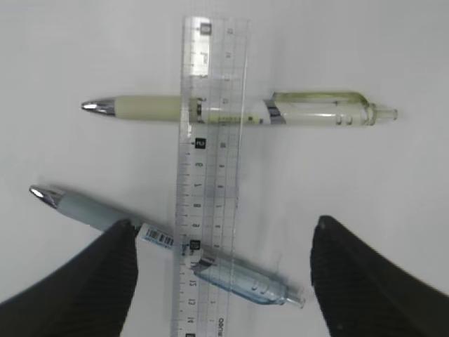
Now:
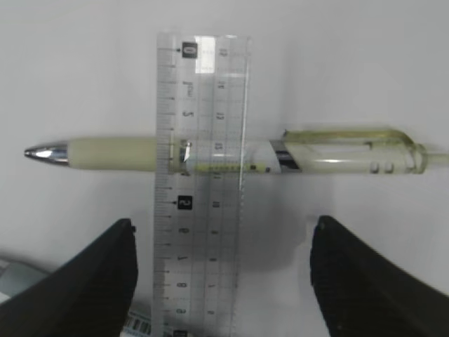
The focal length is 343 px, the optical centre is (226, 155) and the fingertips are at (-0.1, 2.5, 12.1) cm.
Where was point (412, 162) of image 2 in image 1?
[366, 116]
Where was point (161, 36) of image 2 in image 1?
[185, 18]
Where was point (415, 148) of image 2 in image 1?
[368, 106]
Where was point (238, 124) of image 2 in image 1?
[240, 85]
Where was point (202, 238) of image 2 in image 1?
[213, 170]
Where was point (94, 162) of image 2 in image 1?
[134, 114]
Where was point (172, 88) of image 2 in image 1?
[192, 57]
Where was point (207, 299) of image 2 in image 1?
[215, 216]
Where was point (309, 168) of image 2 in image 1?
[291, 120]
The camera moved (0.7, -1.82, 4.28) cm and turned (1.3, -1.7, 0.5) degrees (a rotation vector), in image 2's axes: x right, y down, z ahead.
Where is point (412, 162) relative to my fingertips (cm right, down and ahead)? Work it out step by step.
Match in image 1: (366, 116)
Lens distortion: small
With the camera's turn undone = (366, 116) rotated by (-1.3, 1.7, -0.5) degrees = (377, 122)
Shift in y = 122 - 162 = -40 px
Pixels from centre = 122 - 155 = -33 px
Depth = (focal length * move down - pixels from centre * move ahead) / shift = (343 * (-1.82) - (-33) * 4.28) / (-40) = (-624.26 - (-141.24)) / (-40) = -483.02 / (-40) = 12.1 cm
Right of the camera = (x - centre x) * depth / focal length = (412 - 226) * 12.1 / 343 = 6.6 cm
Down from the camera = (y - centre y) * depth / focal length = (162 - 155) * 12.1 / 343 = 0.2 cm
Offset = (right, down, depth) - fingertips = (6.6, 0.2, 12.1) - (-0.1, 2.5, 12.1) = (6.7, -2.3, 0.0) cm
Between the fingers? no
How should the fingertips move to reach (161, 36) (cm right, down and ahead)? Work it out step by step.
Match in image 1: (185, 18)
Lens distortion: small
With the camera's turn undone = (185, 18) rotated by (-1.3, 1.7, -0.5) degrees = (194, 28)
Shift in x = 194 - 161 = 33 px
Pixels from centre = 194 - 226 = -32 px
Depth = (focal length * move right - pixels from centre * move ahead) / shift = (343 * 0.7 - (-32) * 4.28) / 33 = (240.1 - (-136.96)) / 33 = 377.06 / 33 = 11.4 cm
Right of the camera = (x - centre x) * depth / focal length = (161 - 226) * 11.4 / 343 = -2.2 cm
Down from the camera = (y - centre y) * depth / focal length = (36 - 155) * 11.4 / 343 = -4.0 cm
Offset = (right, down, depth) - fingertips = (-2.2, -4.0, 11.4) - (-0.1, 2.5, 12.1) = (-2.1, -6.5, -0.7) cm
Between the fingers? no
